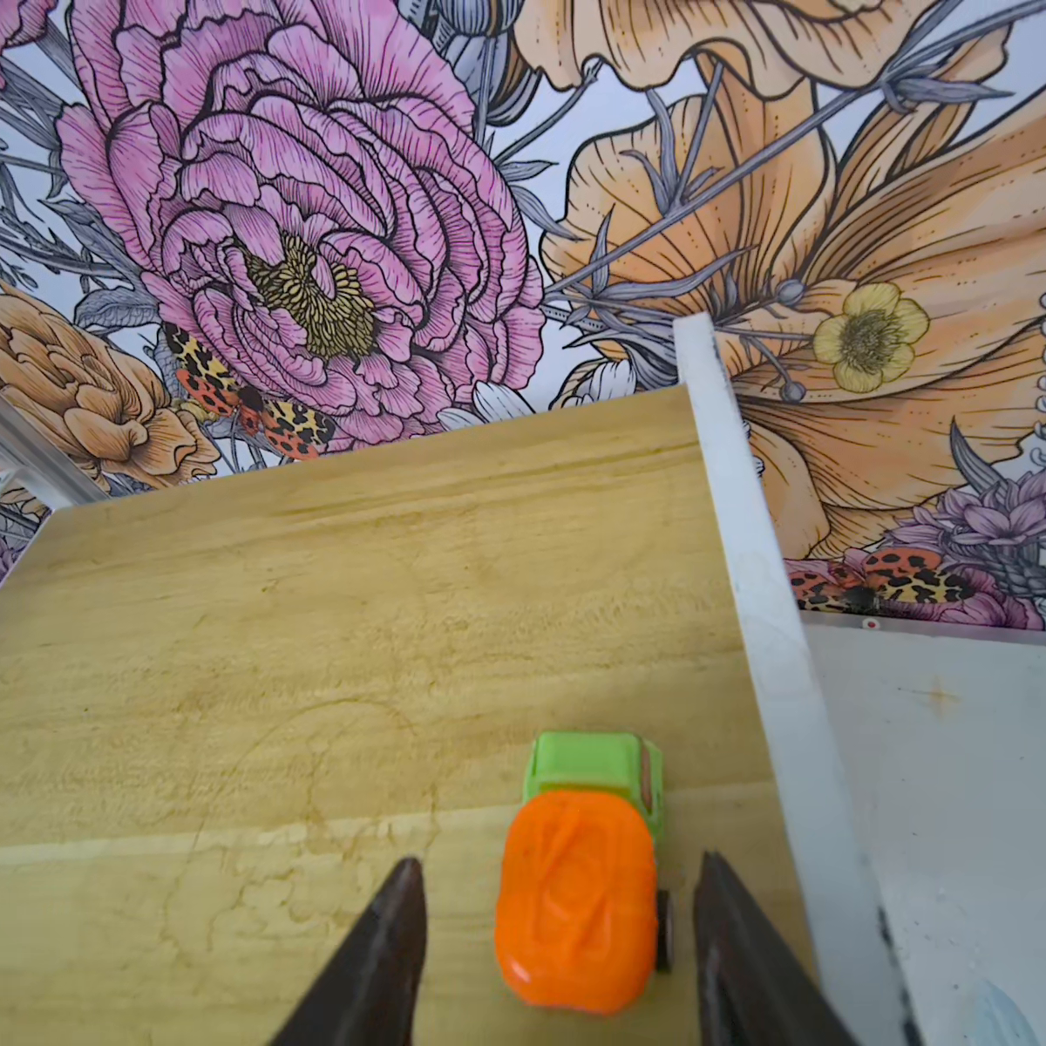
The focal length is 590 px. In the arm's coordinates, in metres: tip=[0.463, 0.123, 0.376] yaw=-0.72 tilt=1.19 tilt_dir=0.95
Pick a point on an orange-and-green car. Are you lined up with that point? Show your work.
Orange-and-green car: at (580, 905)
Spot straight below the gripper: (552, 888)
Offset right in the image ≈ 0.005 m
Offset up in the image ≈ -0.003 m
Image right, in the arm's axes = (cos(yaw), sin(yaw)) = (cos(-0.72), sin(-0.72)) = (0.752, -0.659)
Image up, in the arm's axes = (-sin(yaw), cos(yaw)) = (0.659, 0.752)
Move = offset right · image right + offset up · image up = 0.005 · (0.752, -0.659) + (-0.003) · (0.659, 0.752) = (0.002, -0.006) m
Target = tip + move = (0.463, 0.123) + (0.002, -0.006) = (0.465, 0.117) m
Distance to move = √(0.002² + (-0.006)²) = 0.006 m
Lined up (within 0.02 m)? 0.006 < 0.02, so yes
